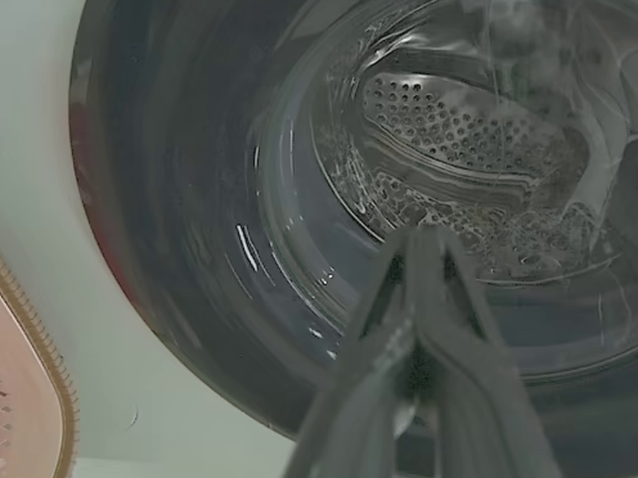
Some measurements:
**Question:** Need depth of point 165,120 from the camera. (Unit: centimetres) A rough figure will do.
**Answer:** 36 centimetres

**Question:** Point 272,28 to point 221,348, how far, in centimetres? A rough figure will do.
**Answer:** 22 centimetres

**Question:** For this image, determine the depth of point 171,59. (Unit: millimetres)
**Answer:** 339 millimetres

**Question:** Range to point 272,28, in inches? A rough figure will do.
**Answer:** 13 inches

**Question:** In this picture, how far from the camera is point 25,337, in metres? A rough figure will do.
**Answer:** 0.46 metres

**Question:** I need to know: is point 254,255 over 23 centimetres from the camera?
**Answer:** yes

